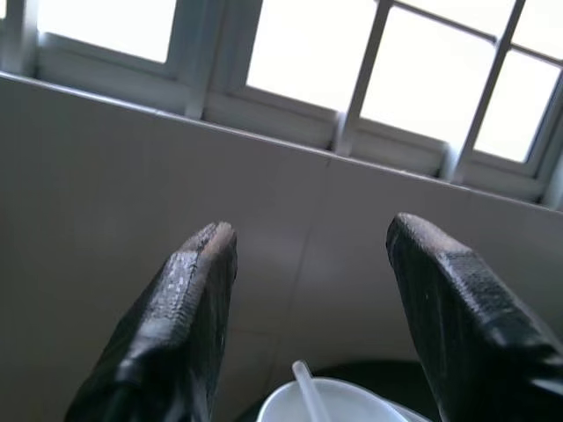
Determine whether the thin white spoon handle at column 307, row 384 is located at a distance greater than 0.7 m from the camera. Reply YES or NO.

NO

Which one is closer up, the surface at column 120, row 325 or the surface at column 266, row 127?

surface at column 120, row 325

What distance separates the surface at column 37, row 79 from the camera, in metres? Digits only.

0.411

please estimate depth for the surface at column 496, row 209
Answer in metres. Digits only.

0.472

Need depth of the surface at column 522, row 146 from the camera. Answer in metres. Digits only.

0.583

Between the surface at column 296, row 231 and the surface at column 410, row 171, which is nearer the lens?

surface at column 296, row 231

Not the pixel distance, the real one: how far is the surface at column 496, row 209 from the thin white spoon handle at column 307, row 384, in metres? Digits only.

0.340

